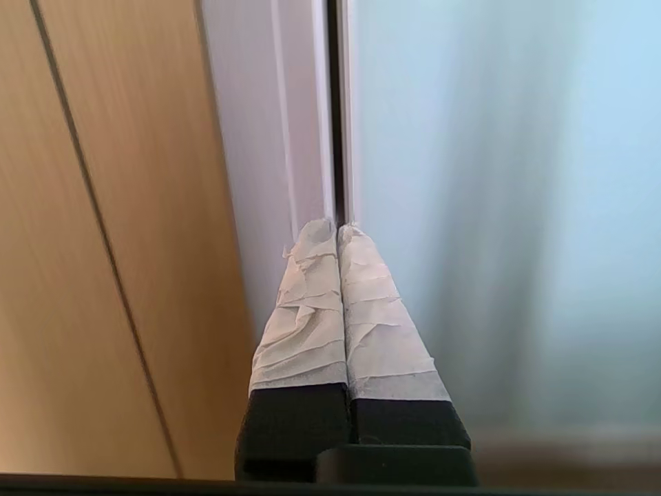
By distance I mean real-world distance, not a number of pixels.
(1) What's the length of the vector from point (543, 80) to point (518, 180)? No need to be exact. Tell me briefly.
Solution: My estimate is 0.15 m.
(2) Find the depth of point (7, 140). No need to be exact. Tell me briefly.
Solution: It's about 0.50 m away.
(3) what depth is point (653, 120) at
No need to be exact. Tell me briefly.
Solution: Somewhere near 0.68 m.
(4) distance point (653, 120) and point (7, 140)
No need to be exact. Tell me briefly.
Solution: Approximately 0.87 m.
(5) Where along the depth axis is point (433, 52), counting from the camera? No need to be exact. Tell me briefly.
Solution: About 0.64 m from the camera.
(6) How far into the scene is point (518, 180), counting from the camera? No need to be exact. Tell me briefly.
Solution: It's 0.72 m away.
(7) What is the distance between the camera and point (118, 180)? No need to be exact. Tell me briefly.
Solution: The depth is 0.52 m.
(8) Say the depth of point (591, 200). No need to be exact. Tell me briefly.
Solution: That's 0.74 m.
